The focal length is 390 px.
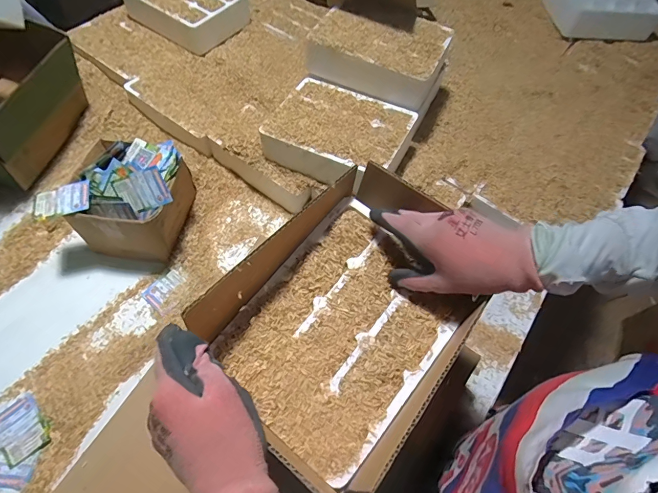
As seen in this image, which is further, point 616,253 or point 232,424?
point 616,253

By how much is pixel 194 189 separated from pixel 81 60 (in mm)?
457

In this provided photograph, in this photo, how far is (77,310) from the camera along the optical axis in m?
0.658

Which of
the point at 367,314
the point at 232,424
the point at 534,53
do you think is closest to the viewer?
the point at 232,424

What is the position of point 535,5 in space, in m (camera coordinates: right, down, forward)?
(0.567, -0.662, 1.071)

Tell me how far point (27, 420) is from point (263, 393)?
0.432m

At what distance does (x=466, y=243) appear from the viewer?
35.1 cm

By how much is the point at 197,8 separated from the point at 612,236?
0.926m

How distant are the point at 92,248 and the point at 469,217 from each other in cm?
63.3

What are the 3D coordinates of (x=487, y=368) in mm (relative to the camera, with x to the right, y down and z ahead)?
(264, 203, 648)

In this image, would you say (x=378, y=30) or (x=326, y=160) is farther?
(x=378, y=30)

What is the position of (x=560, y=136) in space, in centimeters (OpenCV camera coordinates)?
(48.9, -23.2, 82.5)

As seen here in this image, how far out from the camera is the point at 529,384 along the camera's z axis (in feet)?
1.758

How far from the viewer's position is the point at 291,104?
0.731 m

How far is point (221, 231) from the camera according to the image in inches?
29.40

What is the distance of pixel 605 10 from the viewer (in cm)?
96.0

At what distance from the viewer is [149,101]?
0.822 m

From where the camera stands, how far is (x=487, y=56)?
963mm

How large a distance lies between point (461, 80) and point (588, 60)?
1.140ft

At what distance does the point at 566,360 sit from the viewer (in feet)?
1.670

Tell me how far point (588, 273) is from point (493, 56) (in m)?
0.822

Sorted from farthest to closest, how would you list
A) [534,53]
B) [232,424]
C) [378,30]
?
[534,53]
[378,30]
[232,424]

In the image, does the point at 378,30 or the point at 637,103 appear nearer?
the point at 378,30
